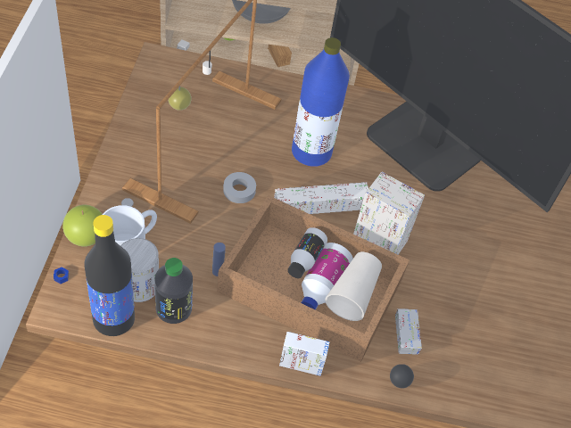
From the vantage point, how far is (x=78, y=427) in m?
2.101

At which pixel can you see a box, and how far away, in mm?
(408,332), 1621 mm

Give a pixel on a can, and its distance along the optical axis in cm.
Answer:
[143,267], 154.6 cm

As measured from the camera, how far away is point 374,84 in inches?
113.47

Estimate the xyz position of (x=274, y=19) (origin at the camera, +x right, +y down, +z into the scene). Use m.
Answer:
(-0.034, -0.597, 2.692)

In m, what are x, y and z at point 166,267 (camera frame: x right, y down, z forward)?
(-0.204, 0.091, 1.508)

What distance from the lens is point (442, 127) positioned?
1.850m

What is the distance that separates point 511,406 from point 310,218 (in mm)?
506

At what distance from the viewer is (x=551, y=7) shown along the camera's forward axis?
126.26 inches

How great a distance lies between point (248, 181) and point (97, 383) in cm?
72.5

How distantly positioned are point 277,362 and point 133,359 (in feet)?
2.424

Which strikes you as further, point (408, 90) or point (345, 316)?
point (408, 90)

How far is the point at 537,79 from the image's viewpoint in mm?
1586

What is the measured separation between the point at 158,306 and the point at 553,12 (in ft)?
7.208

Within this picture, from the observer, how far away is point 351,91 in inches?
79.00

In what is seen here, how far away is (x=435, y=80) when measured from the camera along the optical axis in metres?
1.787

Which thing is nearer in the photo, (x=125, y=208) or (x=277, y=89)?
(x=125, y=208)

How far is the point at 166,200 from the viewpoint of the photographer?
1759mm
